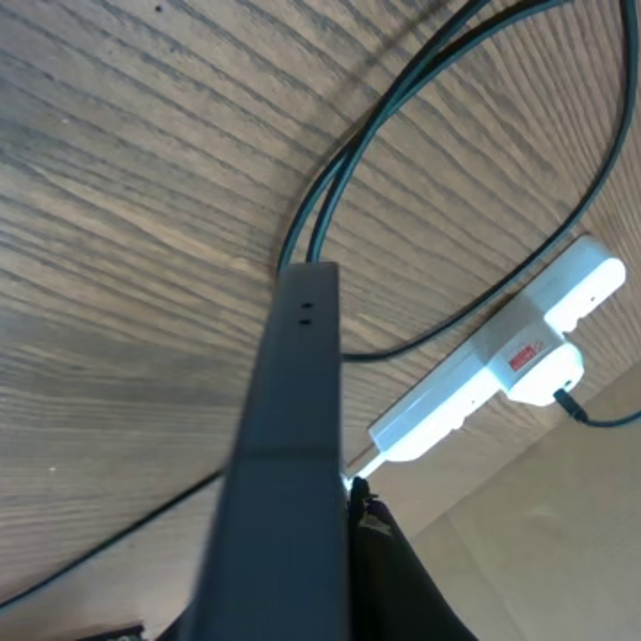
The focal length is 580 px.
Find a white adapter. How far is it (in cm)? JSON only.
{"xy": [517, 357], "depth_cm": 35.7}
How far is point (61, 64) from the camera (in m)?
0.146
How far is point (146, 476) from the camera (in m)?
0.320
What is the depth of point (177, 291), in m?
0.226
